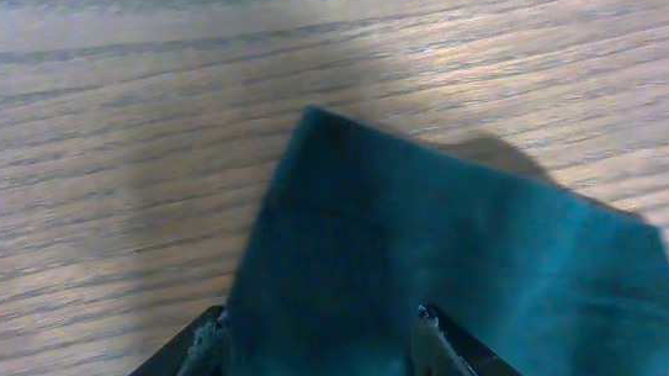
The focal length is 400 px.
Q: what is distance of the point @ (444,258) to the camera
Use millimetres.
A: 119 millimetres
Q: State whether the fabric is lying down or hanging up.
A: The fabric is lying down on the surface.
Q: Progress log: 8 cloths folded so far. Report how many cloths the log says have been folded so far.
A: 8 cloths
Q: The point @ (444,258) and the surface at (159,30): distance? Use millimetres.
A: 109 millimetres
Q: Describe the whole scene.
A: A dark teal piece of fabric lies on a brownish-grey surface with a wood-grain pattern. Two dark gripper fingertips show at the bottom edge of the view, close to the fabric.
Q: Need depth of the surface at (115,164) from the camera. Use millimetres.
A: 114 millimetres
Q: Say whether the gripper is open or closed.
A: It is open.
